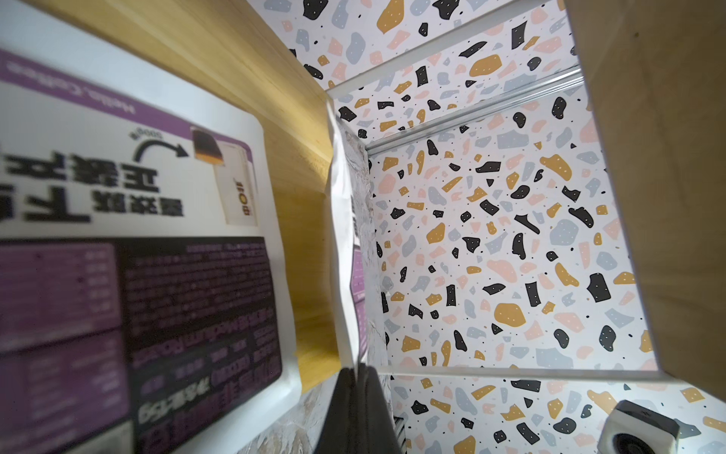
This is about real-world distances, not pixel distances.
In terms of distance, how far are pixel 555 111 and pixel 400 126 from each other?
0.368 m

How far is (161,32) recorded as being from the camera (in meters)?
0.089

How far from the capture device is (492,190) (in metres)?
0.653

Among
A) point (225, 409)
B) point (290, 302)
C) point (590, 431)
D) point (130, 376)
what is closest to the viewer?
point (130, 376)

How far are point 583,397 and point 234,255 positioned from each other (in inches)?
29.72

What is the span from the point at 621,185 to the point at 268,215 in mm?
169

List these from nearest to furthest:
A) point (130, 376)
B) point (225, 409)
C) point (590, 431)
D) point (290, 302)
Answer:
point (130, 376), point (225, 409), point (290, 302), point (590, 431)

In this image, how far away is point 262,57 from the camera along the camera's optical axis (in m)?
0.131

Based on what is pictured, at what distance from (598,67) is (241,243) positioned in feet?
0.603

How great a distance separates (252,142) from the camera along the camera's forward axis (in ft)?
0.386

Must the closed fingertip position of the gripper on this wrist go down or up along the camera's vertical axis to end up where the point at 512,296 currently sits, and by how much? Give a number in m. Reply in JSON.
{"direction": "down", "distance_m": 0.085}

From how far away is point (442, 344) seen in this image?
664mm

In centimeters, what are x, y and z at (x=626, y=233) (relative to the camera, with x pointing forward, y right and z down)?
(12.5, 13.2, -0.1)

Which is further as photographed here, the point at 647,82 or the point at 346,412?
the point at 647,82

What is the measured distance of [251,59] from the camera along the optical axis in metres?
0.124

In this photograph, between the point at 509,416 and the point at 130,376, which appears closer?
the point at 130,376

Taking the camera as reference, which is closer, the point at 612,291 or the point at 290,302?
the point at 290,302

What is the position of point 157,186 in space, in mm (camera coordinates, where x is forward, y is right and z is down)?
(78, -61, -14)

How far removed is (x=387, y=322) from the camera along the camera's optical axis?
72.5 centimetres

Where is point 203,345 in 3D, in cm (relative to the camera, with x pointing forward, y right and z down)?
(8.3, -5.0, 3.3)

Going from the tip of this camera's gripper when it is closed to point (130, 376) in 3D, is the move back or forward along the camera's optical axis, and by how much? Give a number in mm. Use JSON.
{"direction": "back", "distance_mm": 29}

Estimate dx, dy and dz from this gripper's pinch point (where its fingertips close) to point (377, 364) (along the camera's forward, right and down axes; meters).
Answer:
(0.494, 0.044, 0.226)

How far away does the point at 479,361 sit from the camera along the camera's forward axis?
0.627 m

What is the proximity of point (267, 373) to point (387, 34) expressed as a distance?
1.745ft

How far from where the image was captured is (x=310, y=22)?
427mm

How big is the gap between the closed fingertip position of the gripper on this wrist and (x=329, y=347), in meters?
0.068

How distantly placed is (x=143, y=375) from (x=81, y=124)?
6.3 centimetres
